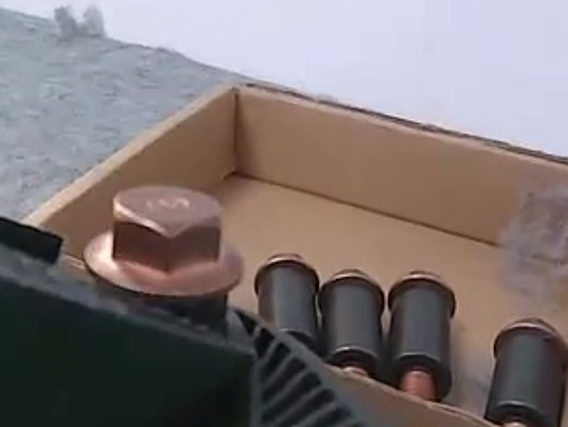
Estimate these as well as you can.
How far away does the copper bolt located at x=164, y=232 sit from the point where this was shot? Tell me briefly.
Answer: It's 11.1 centimeters away.
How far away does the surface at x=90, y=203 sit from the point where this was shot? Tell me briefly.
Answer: It's 27.1 centimeters away.
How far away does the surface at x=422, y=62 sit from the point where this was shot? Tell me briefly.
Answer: It's 46.7 centimeters away.
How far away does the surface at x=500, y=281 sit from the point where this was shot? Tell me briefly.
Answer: It's 33.0 centimeters away.
